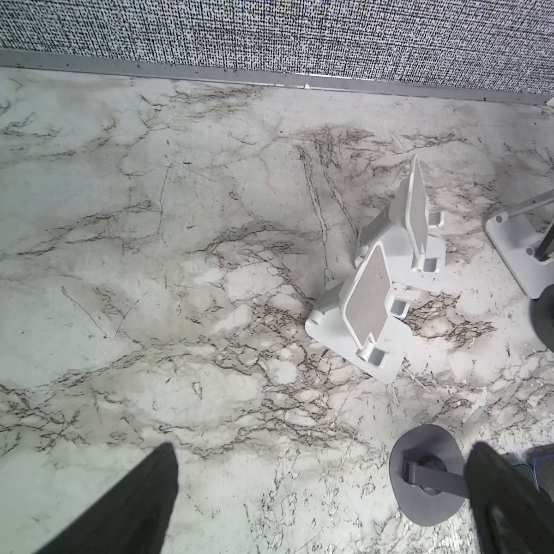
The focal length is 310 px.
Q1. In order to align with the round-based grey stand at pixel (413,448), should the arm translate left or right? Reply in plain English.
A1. To reach the round-based grey stand at pixel (413,448), the hand has to go right.

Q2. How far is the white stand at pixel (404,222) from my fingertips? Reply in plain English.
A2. The Euclidean distance from the gripper fingertips to the white stand at pixel (404,222) is 0.199 metres.

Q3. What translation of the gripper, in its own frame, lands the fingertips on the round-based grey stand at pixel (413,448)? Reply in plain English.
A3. In the end effector's own frame, reaching the round-based grey stand at pixel (413,448) takes a move of 0.098 metres right, 0.196 metres down and 0.152 metres forward.

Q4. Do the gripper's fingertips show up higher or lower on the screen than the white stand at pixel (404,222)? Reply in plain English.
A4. In the image, the gripper's fingertips appear lower than the white stand at pixel (404,222).

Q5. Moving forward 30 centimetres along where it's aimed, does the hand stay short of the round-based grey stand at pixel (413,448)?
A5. no

